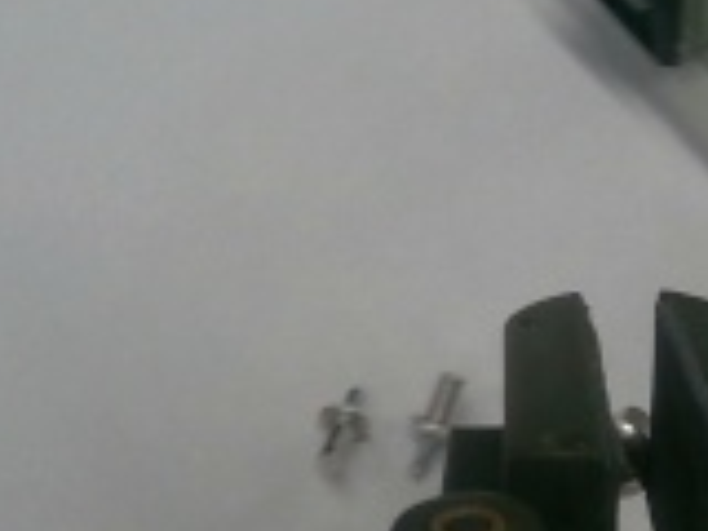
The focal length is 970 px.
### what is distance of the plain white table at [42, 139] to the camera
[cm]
~23.1 cm

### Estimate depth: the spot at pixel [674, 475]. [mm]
~87 mm

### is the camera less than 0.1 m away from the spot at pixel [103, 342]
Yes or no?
No

